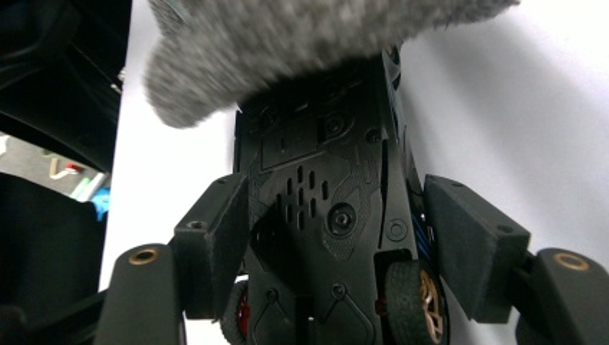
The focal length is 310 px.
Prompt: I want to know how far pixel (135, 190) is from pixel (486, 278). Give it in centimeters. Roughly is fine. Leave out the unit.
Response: 18

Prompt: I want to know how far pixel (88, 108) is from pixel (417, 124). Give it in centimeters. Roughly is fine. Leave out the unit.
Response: 41

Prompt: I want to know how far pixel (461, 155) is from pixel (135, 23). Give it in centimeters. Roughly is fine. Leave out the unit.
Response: 29

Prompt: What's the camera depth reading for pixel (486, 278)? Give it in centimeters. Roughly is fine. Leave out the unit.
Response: 6

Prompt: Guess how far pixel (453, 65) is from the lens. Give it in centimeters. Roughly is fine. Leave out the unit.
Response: 14

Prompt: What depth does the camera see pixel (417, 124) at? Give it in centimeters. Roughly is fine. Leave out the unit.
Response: 13

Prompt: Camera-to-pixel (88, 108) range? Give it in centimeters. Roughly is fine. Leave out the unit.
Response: 39

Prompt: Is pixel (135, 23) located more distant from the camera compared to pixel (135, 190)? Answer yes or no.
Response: Yes.

